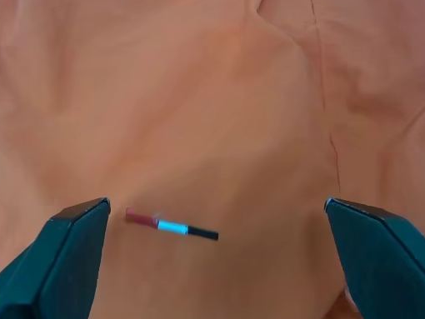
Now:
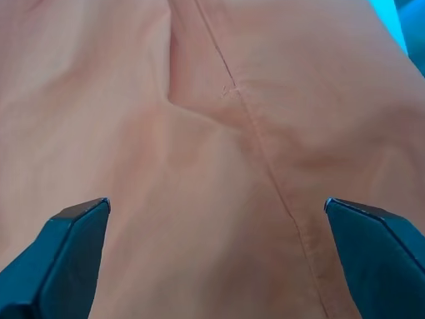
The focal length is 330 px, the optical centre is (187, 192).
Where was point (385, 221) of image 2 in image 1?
on the gripper
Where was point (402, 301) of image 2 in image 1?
on the gripper
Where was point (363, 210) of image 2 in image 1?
on the gripper
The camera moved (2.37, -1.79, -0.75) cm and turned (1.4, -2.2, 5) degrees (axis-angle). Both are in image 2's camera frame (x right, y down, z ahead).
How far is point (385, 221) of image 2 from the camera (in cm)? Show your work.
Match in image 1: it moves with the camera, so can't triangulate
Depth ≈ 7.7 cm
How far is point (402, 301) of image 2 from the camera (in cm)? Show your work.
Match in image 1: it moves with the camera, so can't triangulate
Depth ≈ 7.0 cm
